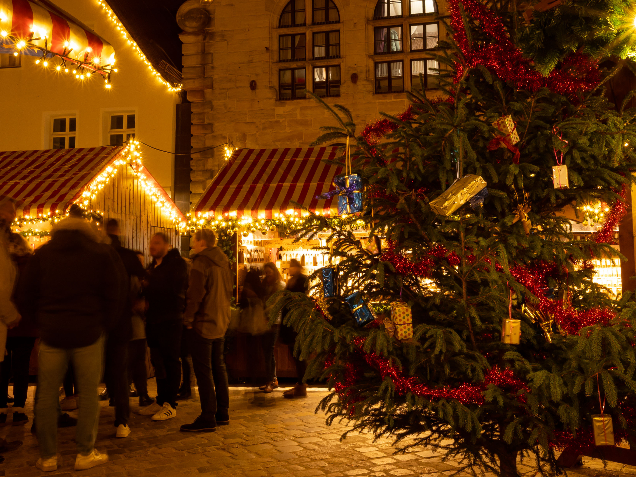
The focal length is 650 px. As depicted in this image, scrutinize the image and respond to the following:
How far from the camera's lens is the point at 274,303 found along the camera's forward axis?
4.00 meters

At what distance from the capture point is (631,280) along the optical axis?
17.6 ft

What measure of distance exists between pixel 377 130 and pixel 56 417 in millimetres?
3436

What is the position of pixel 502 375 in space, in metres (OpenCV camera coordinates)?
(0.98, 0.72, 3.42)

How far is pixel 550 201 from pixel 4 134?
48.6ft

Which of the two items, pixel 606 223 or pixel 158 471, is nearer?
pixel 606 223

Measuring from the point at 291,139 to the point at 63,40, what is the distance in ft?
29.0

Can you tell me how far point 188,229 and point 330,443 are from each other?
873 centimetres

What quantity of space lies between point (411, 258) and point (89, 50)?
2976 mm

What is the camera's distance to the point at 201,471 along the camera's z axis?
5.34 meters

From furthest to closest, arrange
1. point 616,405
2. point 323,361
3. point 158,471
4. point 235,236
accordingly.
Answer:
point 235,236
point 158,471
point 323,361
point 616,405

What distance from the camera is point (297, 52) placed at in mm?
13639

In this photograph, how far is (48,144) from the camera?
15522 millimetres

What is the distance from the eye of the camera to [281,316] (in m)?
8.87

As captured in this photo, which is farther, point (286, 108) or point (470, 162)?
point (286, 108)

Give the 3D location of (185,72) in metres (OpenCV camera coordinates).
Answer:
(-2.83, -3.58, 14.20)

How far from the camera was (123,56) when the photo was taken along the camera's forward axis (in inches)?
591

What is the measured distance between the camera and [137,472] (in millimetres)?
5346

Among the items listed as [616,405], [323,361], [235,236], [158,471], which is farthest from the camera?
[235,236]

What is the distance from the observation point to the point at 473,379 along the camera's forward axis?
348cm

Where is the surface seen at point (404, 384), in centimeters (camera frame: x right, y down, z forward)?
(47, 78, 351)

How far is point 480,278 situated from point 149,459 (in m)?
3.54

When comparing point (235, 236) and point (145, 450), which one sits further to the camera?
point (235, 236)
